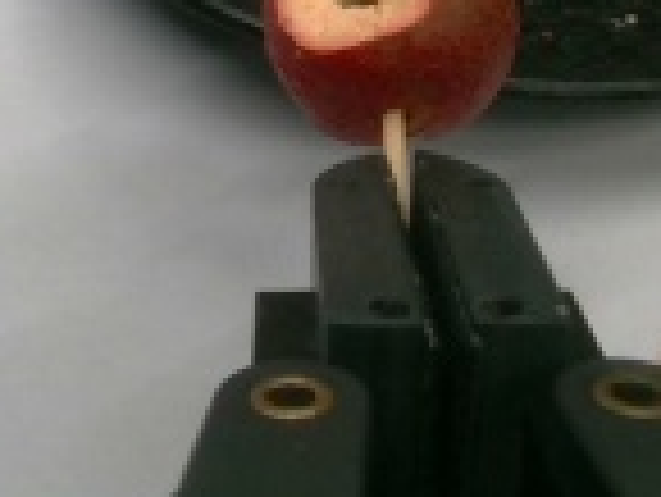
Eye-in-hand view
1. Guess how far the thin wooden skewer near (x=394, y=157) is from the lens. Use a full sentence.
In this image, the depth of the thin wooden skewer near (x=394, y=157) is roughly 9.8 cm.
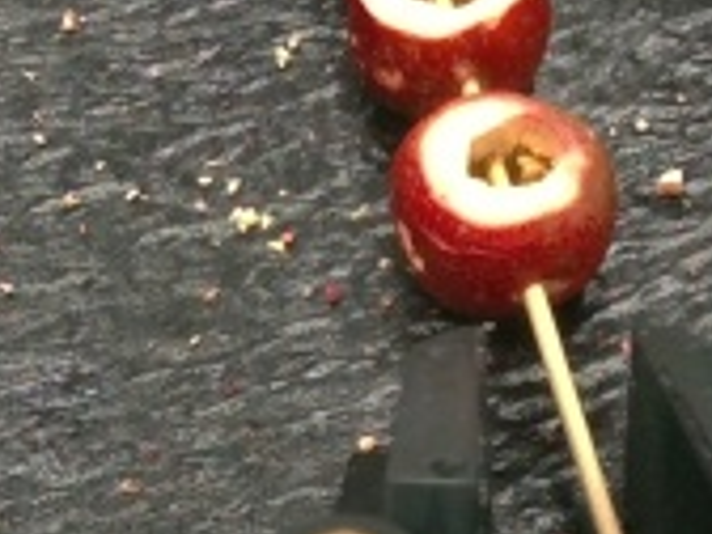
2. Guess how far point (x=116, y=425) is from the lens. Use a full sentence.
In this image, the depth of point (x=116, y=425) is roughly 11.7 cm.
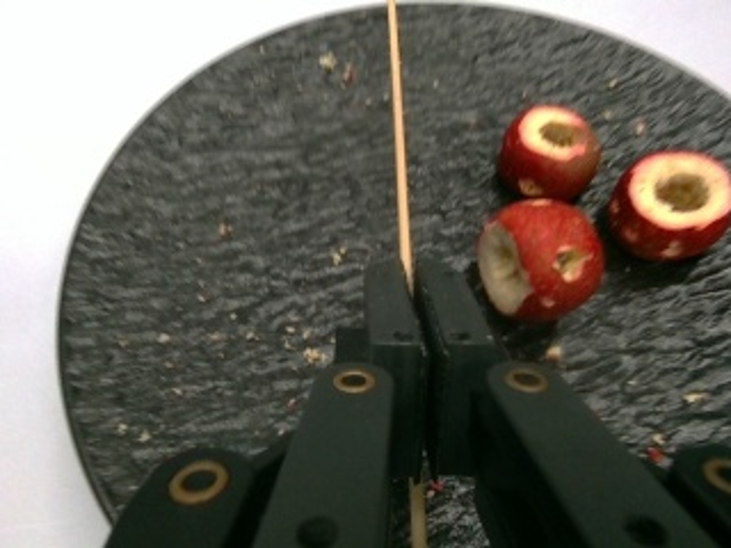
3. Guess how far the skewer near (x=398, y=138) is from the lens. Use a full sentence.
In this image, the depth of the skewer near (x=398, y=138) is roughly 16.3 cm.
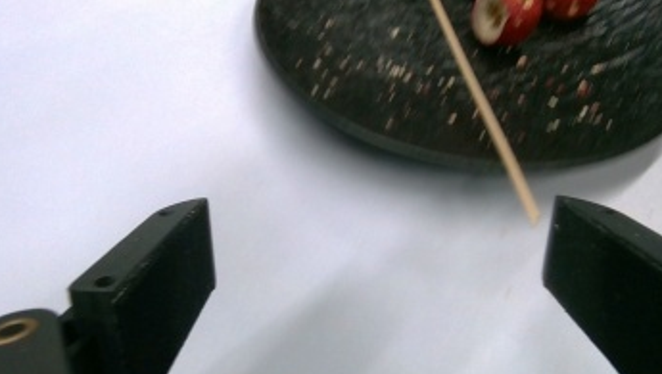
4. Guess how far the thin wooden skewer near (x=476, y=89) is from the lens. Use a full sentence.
In this image, the depth of the thin wooden skewer near (x=476, y=89) is roughly 18.7 cm.
